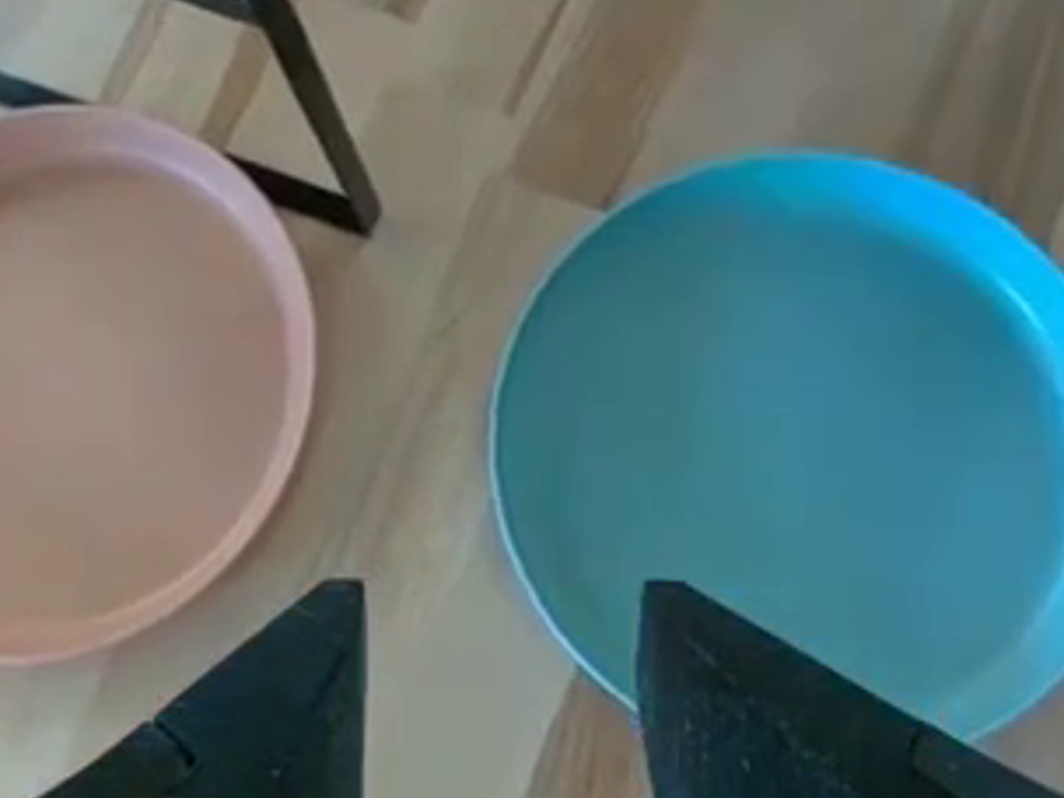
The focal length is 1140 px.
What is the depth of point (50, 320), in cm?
39.0
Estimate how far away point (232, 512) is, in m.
0.368
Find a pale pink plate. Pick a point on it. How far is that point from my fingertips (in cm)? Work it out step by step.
Where the fingertips would meet: pixel (518, 634), depth ≈ 11.0 cm
Pale pink plate: pixel (43, 344), depth ≈ 38.9 cm
Ahead = object depth - fingertip depth = 38.9 - 11.0 = 27.9 cm
Right of the fingertips ≈ -13.7 cm
Down from the fingertips ≈ -5.0 cm
Straight-line distance = sqrt(ahead^2 + right^2 + down^2) = sqrt(27.9^2 + (-13.7)^2 + (-5.0)^2) = 31.5 cm
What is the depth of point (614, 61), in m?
0.392
